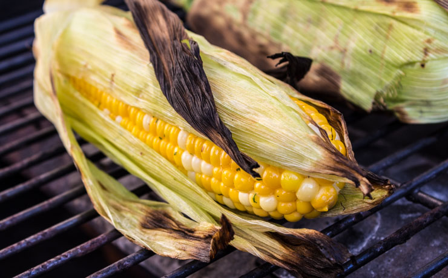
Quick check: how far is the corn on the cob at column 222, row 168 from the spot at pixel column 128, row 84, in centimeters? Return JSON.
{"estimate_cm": 8.1}
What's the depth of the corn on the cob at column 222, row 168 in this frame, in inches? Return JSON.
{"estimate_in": 12.7}
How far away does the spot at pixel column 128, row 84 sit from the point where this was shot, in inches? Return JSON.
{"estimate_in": 14.3}
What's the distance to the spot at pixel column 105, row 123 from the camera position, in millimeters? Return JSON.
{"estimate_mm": 378}
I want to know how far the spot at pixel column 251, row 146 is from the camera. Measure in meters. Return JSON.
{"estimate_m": 0.312}
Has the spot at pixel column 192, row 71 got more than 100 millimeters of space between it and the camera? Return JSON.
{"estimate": true}
